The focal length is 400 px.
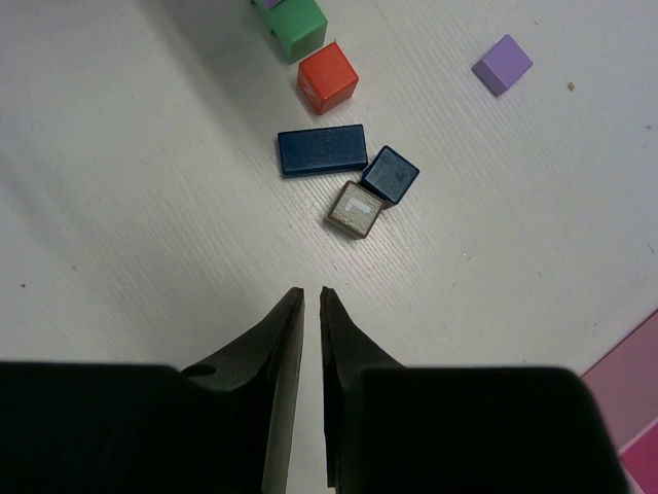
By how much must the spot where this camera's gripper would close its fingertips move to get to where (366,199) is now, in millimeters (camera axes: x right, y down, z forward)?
(31, -52, 115)

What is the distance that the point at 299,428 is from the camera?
28.9 centimetres

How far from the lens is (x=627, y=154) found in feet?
1.04

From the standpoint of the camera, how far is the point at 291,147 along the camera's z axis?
27.4cm

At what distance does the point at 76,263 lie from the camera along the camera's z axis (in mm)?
272

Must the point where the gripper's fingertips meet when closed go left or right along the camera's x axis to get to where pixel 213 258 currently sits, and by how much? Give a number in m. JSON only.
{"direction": "left", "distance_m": 0.075}

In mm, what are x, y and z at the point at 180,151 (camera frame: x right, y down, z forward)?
(-104, -71, 280)

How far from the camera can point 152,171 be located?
0.28 meters

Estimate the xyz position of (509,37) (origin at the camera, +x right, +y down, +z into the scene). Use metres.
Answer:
(0.132, -0.157, 0.291)

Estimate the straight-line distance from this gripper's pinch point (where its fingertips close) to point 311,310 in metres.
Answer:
0.14

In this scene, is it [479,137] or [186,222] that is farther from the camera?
[479,137]

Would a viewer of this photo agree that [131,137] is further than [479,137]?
No

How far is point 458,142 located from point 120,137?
242 millimetres

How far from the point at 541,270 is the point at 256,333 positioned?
278 mm

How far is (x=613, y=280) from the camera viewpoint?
0.32m

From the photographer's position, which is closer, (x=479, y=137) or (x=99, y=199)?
(x=99, y=199)

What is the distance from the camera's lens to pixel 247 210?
28.5 centimetres

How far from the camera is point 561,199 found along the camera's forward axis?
31.1 centimetres

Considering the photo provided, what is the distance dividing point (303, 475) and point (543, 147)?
1.003 feet

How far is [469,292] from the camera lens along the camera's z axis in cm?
30.3

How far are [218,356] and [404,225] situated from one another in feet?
0.76

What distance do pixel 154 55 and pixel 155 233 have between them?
0.406 ft

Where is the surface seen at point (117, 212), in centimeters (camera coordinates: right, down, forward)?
(-14.6, -2.8, 27.5)

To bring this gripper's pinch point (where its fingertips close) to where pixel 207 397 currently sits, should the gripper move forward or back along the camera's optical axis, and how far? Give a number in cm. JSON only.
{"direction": "back", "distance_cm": 10.6}

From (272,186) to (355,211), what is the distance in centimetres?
6.5
